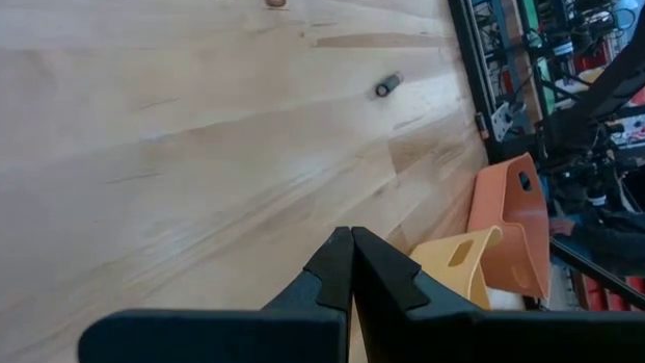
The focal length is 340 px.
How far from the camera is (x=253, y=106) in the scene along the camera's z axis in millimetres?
218

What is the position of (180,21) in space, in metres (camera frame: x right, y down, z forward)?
(-0.079, -0.089, 0.187)

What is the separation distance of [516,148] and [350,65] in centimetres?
46.6

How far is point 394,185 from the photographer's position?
0.344 metres

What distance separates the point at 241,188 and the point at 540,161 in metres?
0.596

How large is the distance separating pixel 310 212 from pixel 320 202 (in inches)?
0.55

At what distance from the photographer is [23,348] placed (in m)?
0.119

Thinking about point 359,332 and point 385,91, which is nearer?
point 359,332

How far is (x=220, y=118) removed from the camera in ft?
0.648

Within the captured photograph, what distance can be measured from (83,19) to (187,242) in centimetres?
11.2

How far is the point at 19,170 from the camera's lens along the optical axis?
12.6 cm

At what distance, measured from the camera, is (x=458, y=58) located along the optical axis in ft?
1.952

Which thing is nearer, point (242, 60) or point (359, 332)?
point (242, 60)

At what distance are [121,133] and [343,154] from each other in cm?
17.1

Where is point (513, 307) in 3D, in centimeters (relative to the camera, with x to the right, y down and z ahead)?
(36.1, 23.8, 62.5)

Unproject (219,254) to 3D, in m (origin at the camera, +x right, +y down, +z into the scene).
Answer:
(-0.056, 0.040, 0.183)

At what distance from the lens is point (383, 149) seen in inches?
13.40

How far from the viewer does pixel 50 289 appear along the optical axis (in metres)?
0.127

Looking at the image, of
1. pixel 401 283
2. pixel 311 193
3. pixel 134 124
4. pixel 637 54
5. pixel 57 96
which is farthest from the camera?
pixel 637 54

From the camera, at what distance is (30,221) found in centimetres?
12.6

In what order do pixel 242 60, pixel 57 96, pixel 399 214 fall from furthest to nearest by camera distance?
pixel 399 214
pixel 242 60
pixel 57 96

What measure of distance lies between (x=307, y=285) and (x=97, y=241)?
11.9 centimetres

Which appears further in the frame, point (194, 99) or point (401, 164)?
point (401, 164)
